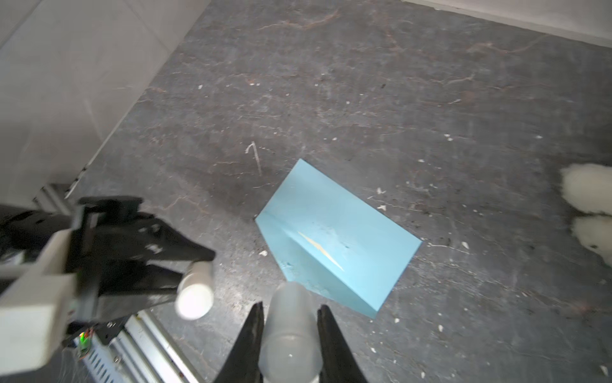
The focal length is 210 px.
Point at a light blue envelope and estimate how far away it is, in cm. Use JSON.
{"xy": [338, 248], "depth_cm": 32.3}
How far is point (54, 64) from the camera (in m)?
0.454
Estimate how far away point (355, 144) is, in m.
0.359
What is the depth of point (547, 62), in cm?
32.0
